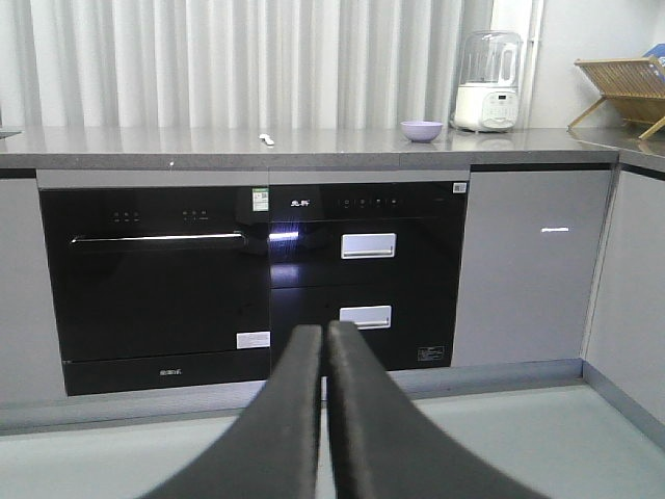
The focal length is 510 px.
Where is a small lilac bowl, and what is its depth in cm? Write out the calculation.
Location: (417, 130)
Edge pixels: (402, 131), (440, 131)
Apparent size = 440 - 402 = 38 px
Physical size ≈ 11.4 cm
Depth = focal length * physical size / apparent size = 510 * 11.4 / 38 = 153.0 cm
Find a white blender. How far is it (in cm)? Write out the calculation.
Location: (488, 99)
Edge pixels: (460, 80), (517, 82)
Apparent size = sqrt((517 - 460)^2 + (82 - 80)^2) = 57 px
Physical size ≈ 20.9 cm
Depth = focal length * physical size / apparent size = 510 * 20.9 / 57 = 187.0 cm
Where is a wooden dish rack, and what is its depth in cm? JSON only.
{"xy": [631, 83], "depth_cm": 186.8}
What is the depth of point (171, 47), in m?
1.875
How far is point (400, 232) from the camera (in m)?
1.506
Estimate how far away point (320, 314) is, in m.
1.545
